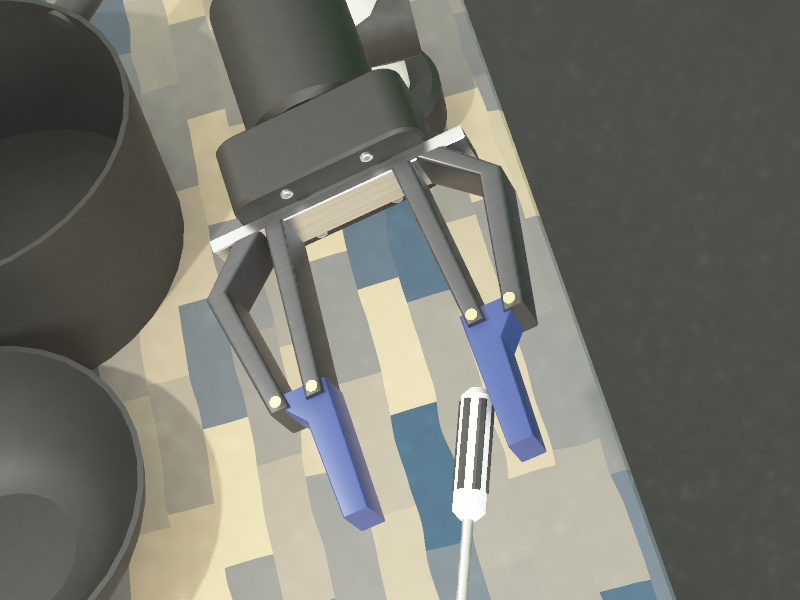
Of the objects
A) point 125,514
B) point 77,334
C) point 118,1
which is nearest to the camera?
point 125,514

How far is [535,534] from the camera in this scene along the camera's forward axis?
32.60 inches

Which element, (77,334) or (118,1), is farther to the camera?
(118,1)

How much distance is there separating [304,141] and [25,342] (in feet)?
1.004

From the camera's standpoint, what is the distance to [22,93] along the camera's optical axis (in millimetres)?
1005

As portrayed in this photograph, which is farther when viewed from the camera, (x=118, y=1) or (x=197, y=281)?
(x=118, y=1)

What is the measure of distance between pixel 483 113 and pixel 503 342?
0.403 metres

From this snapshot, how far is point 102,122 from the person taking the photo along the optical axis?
100.8 cm

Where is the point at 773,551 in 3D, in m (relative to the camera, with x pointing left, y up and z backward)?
(-0.333, -0.224, -1.489)

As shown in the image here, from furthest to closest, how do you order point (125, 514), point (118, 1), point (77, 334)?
point (118, 1) > point (77, 334) > point (125, 514)

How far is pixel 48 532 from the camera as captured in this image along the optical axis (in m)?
0.872

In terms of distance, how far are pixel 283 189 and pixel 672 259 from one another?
1.089 meters

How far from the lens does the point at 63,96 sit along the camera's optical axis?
1.001m

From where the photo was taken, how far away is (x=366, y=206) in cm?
65.7

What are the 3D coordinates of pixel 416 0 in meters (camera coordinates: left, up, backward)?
(-0.010, 0.187, -1.045)

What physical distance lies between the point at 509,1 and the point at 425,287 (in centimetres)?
105.4

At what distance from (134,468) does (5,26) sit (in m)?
0.285

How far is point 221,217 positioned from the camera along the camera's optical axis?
3.197 feet

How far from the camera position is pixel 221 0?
26.81 inches

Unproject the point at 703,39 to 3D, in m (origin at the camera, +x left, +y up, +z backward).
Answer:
(-0.333, 0.286, -1.833)

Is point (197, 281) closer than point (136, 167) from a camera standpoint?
No

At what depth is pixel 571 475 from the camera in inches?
33.17

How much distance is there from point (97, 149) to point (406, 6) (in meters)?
0.237
